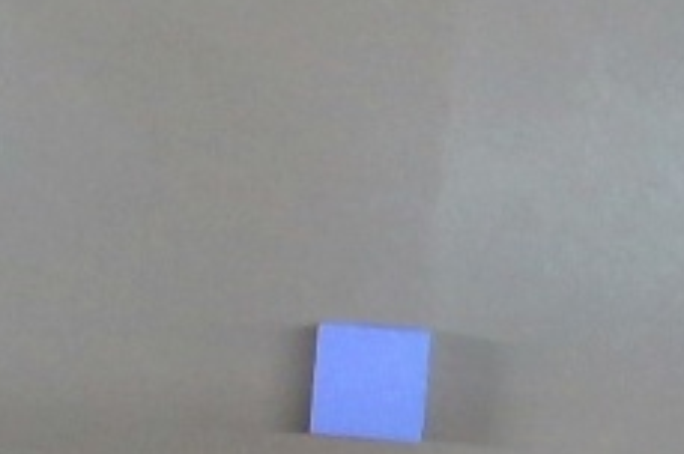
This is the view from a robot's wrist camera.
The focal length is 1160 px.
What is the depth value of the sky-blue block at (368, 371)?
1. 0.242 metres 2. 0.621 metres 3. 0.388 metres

2

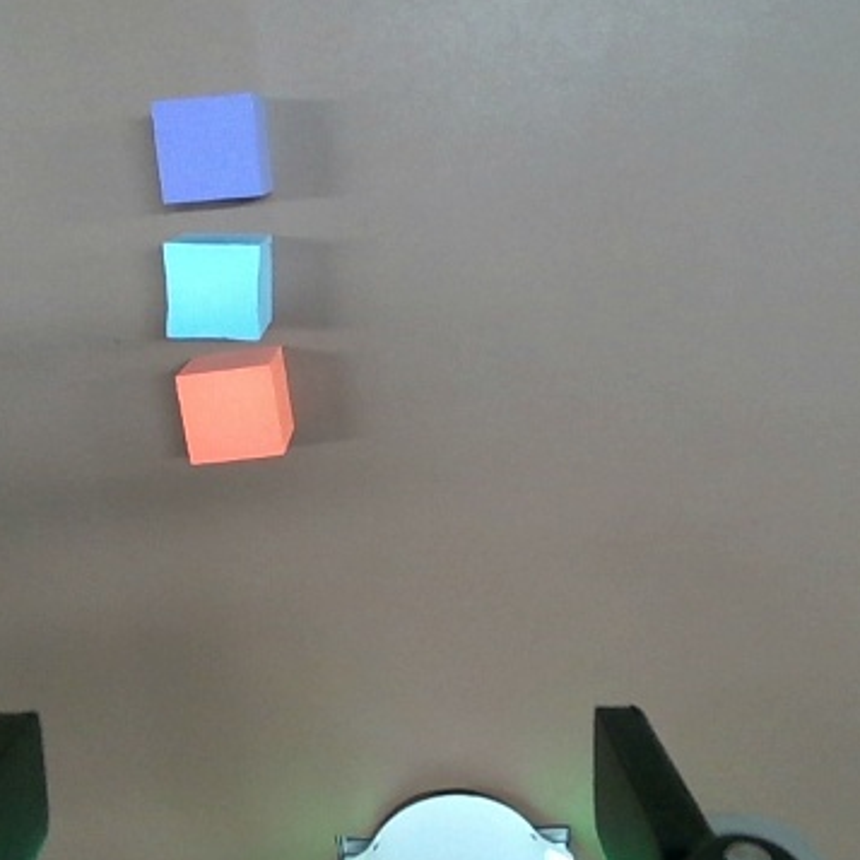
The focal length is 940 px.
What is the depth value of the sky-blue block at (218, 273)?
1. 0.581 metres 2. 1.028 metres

1

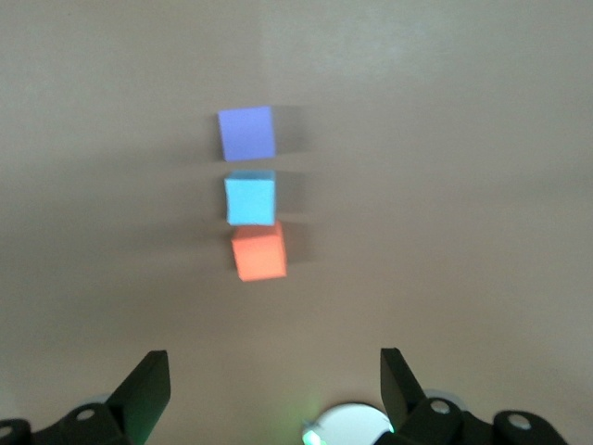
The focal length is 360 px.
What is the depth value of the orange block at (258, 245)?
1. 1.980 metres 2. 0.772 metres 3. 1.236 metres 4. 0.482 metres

4

